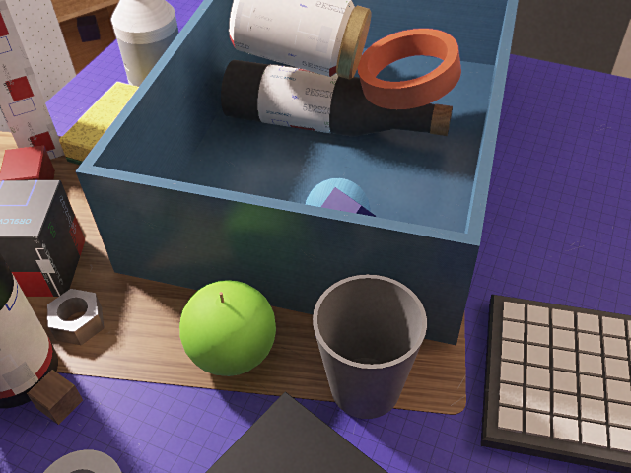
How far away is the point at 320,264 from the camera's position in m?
0.51

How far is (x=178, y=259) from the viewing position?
559mm

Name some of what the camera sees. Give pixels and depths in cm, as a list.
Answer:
- bottle (317, 102): 67.4 cm

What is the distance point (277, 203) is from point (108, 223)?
6.06 inches

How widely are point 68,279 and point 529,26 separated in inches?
53.65

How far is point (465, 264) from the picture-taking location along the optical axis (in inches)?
18.46

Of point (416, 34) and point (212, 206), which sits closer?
point (212, 206)

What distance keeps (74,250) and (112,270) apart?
0.123ft

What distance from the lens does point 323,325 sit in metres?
0.47

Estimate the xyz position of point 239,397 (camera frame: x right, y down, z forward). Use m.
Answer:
(-0.058, 0.122, 0.516)

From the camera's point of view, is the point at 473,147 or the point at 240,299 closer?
the point at 240,299

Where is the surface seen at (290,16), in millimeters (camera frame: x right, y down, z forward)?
(-22, -193, 596)

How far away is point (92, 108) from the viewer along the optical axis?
0.71 meters

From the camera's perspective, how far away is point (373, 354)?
0.53 metres

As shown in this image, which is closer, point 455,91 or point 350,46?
point 350,46

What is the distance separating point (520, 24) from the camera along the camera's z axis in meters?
1.62

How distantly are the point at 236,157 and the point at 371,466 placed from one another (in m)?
0.36

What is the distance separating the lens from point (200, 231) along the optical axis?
0.52m
